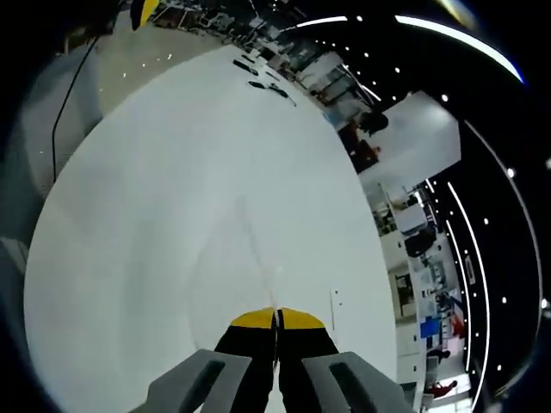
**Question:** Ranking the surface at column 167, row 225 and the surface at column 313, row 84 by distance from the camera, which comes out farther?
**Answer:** surface at column 313, row 84

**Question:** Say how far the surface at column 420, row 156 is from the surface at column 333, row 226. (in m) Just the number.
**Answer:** 2.58

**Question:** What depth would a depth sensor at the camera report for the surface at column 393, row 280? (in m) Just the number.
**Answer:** 3.46

